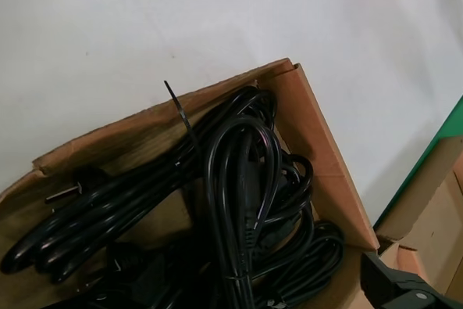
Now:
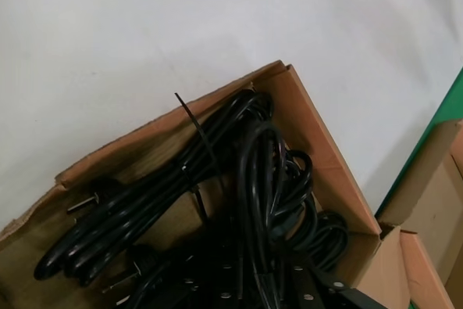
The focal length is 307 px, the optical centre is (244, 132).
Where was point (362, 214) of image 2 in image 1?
[361, 227]
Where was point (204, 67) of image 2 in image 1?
[207, 59]
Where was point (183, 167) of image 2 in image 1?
[177, 163]
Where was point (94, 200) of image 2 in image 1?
[77, 190]
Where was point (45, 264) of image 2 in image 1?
[13, 256]
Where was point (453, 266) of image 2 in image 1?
[448, 286]
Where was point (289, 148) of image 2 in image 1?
[289, 151]
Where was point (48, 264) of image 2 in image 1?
[16, 257]
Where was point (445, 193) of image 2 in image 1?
[445, 210]
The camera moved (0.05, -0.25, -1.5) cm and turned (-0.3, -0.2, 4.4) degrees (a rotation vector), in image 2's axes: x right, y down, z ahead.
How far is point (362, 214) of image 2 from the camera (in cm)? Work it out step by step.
Match in image 1: (361, 227)
Lens distortion: small
Corrected for the turn = (361, 227) rotated by (0.3, 0.2, -4.4) degrees = (369, 216)
Shift in x = 369 − 362 = 7 px, too small to triangulate
Depth ≈ 27.9 cm
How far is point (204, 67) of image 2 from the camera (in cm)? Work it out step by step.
Match in image 1: (207, 59)
Lens distortion: small
Corrected for the turn = (207, 59) rotated by (0.3, 0.2, -4.4) degrees = (202, 60)
Shift in y = 60 − 67 = -7 px, too small to triangulate
Depth ≈ 27.2 cm
